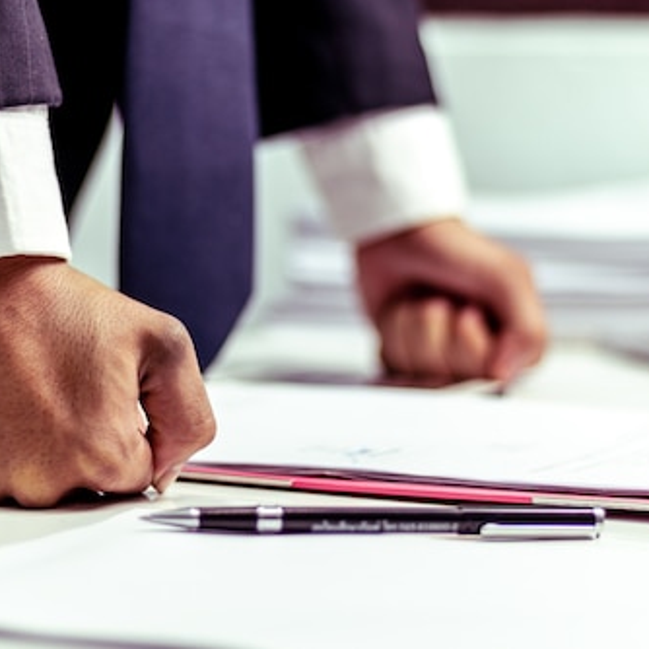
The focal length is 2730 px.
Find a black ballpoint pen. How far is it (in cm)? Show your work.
Position in the image: (393, 521)
Edges: (144, 517), (603, 521)
Size in the image = sqrt((603 - 144)^2 + (521 - 517)^2) = 459 px
True size: about 14.2 cm
Distance from the camera = focal length * true size / size in the image = 2730 * 14.2 / 459 = 84.5 cm
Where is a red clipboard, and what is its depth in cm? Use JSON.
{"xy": [535, 498], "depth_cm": 89.5}
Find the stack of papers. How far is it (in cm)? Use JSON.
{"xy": [613, 243], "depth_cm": 158.8}
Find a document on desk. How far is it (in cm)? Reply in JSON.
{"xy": [515, 451], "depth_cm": 96.8}
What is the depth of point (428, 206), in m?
1.372
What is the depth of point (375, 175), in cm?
137.5
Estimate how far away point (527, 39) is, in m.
1.860
